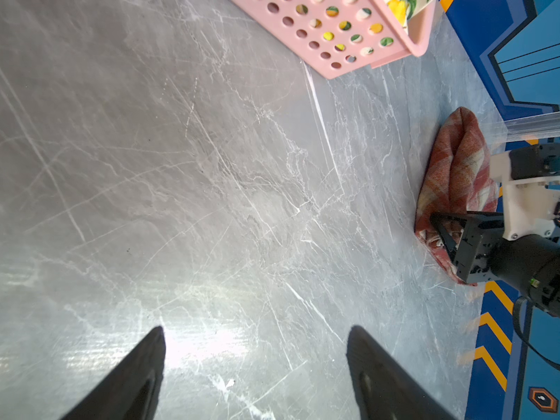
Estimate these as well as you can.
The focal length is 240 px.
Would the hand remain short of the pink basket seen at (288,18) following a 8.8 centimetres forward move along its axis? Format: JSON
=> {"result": true}
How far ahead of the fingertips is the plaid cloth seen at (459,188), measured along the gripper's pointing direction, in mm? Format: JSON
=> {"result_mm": 250}
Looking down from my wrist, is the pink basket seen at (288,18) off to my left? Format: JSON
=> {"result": false}
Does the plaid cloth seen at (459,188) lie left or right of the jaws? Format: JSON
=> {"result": "right"}
